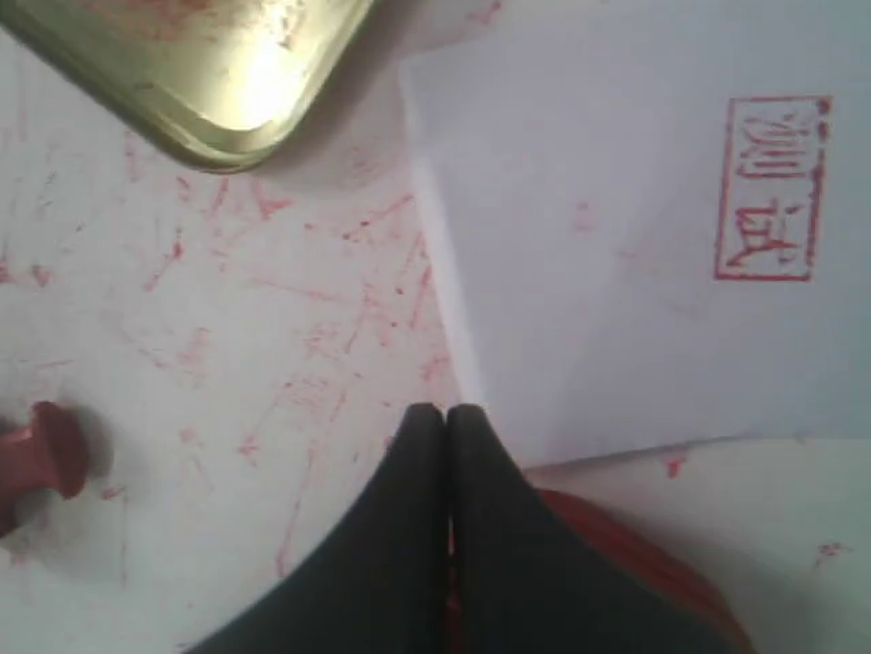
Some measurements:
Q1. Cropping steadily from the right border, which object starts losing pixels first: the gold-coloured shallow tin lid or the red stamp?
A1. The red stamp

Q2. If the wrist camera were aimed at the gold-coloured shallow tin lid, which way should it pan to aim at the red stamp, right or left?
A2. Right

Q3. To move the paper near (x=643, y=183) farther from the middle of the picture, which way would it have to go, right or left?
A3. Right

